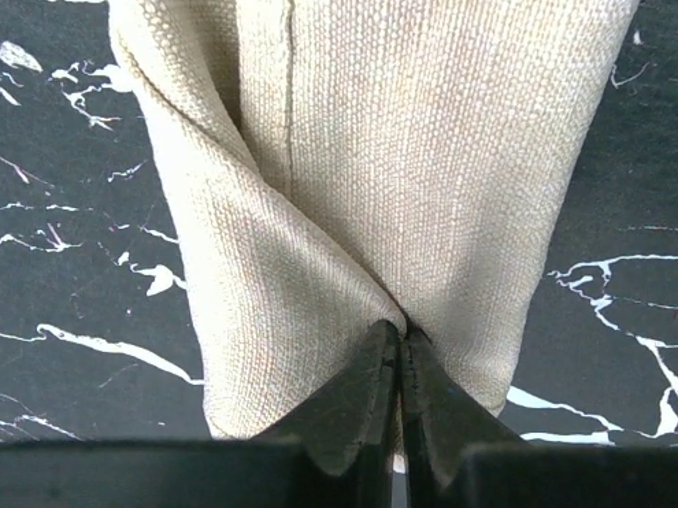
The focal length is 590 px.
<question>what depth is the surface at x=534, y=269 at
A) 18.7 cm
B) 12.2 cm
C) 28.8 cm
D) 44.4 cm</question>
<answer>B)</answer>
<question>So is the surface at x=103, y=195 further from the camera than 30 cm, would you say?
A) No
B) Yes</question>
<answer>A)</answer>
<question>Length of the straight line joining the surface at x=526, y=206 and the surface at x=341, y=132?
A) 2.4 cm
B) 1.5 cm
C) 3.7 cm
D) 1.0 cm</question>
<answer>C)</answer>
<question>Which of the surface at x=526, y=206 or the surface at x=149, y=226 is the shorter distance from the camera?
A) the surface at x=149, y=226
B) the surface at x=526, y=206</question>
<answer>B)</answer>
